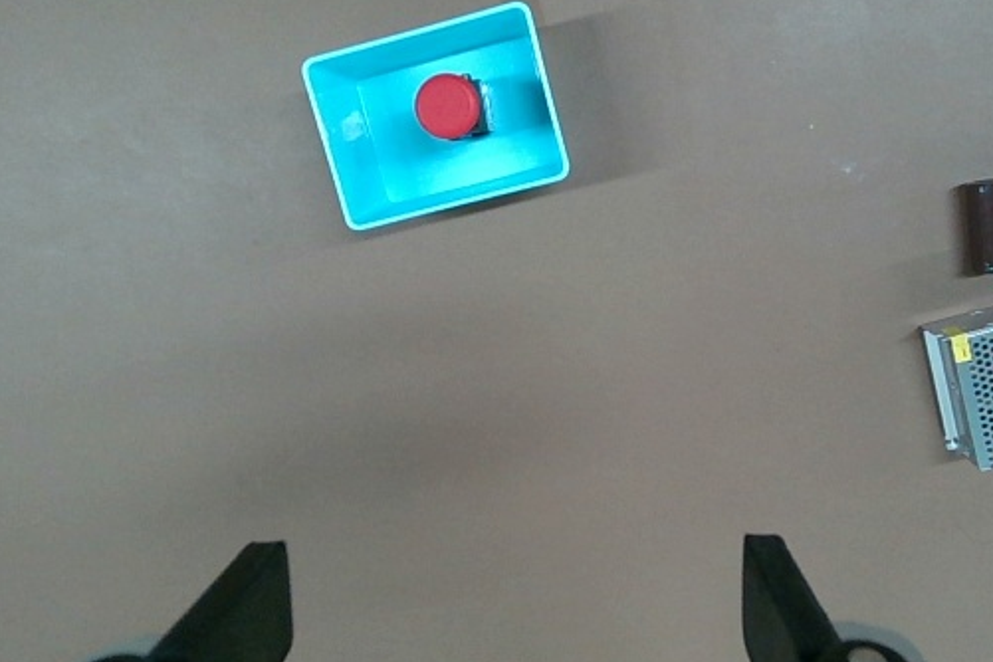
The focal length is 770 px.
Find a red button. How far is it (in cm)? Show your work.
Position in the image: (450, 104)
Edges: (415, 106), (480, 106)
Span in pixels = 480 − 415 = 65 px
Physical span ≈ 3.9 cm
Depth = focal length × physical span ÷ span in pixels = 770 × 3.9 ÷ 65 = 46.2 cm
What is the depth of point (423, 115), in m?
0.456
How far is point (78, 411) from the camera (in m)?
0.583
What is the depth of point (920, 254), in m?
0.534
